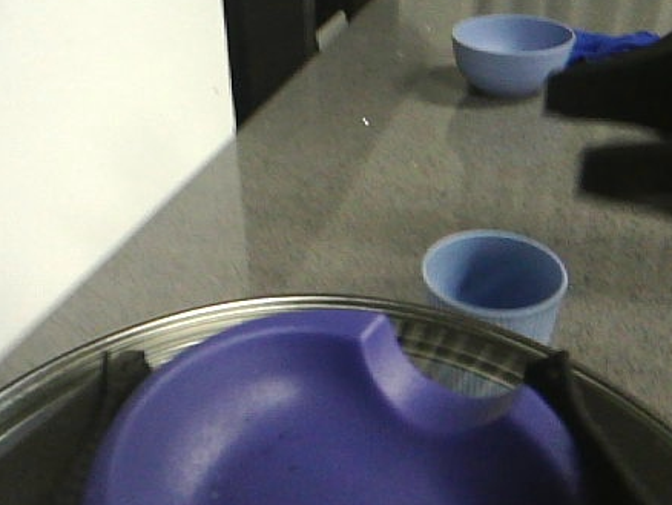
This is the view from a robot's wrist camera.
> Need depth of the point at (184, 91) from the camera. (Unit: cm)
73.3 centimetres.
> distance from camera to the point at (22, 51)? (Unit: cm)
50.8 centimetres.
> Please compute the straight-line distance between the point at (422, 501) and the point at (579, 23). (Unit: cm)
120.6 centimetres.
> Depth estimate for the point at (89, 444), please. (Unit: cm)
10.6 centimetres.
